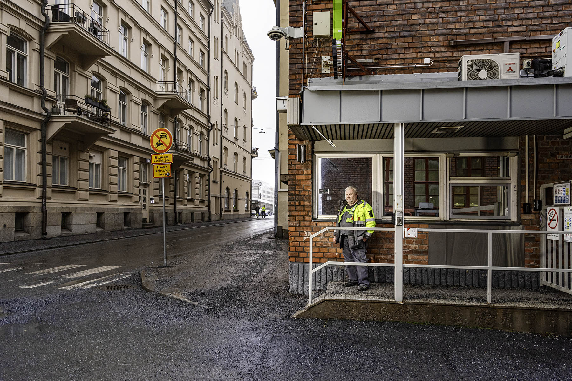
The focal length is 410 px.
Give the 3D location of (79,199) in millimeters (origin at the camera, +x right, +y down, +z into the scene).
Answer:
(-9709, 434, 19109)

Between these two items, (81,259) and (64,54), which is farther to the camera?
(64,54)

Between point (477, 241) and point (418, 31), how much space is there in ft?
12.0

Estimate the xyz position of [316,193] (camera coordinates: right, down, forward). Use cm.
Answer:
(52, 5, 701)

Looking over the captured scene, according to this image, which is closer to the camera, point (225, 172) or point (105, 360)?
point (105, 360)

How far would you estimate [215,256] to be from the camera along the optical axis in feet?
38.9

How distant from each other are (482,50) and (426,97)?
2.17m

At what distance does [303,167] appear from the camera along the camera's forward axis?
696cm

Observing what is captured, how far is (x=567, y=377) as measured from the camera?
3701 millimetres

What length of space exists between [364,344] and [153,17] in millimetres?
27766

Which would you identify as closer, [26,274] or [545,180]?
[545,180]

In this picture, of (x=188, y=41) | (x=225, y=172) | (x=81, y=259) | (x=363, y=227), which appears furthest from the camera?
(x=225, y=172)

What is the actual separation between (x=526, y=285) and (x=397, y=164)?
123 inches

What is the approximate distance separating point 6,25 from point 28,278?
11.5 metres

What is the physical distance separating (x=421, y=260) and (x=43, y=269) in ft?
27.2

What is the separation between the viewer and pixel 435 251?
663cm

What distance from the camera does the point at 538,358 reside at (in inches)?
166

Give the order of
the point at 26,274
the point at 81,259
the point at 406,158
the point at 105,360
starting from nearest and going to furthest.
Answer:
the point at 105,360 → the point at 406,158 → the point at 26,274 → the point at 81,259

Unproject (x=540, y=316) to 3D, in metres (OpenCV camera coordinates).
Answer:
(3.17, 1.57, 5.05)

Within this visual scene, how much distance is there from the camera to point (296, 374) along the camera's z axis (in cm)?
373

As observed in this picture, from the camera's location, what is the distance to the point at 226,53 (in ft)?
144

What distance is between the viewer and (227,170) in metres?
44.5

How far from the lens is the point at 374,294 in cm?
577
